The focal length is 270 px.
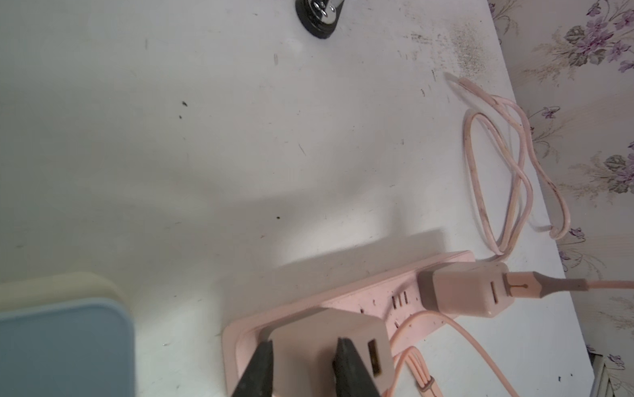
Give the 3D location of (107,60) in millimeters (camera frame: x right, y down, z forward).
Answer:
(-104, -64, 131)

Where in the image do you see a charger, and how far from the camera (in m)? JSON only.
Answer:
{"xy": [301, 364], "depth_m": 0.094}

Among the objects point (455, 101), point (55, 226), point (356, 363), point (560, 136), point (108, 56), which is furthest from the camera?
point (560, 136)

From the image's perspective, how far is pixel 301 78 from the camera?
20.4cm

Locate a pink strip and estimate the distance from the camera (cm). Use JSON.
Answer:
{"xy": [363, 291], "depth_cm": 17.7}

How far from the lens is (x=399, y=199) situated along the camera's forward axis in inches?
9.87

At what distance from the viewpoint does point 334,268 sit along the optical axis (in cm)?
19.3

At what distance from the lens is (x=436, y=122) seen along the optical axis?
312 mm

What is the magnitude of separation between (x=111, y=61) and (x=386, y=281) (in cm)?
20.0

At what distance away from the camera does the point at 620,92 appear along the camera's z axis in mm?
455

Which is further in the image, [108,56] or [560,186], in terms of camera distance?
[560,186]

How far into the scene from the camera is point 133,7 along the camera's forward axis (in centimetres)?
14.2

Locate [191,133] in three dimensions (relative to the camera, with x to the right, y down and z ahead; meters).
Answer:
(-0.070, -0.034, 0.149)

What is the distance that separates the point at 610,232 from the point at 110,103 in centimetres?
72.5

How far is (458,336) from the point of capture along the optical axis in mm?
270

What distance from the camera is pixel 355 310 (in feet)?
0.554

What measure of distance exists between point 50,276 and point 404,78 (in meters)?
0.309

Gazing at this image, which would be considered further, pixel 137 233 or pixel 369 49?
pixel 369 49

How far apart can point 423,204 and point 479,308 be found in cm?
11.0
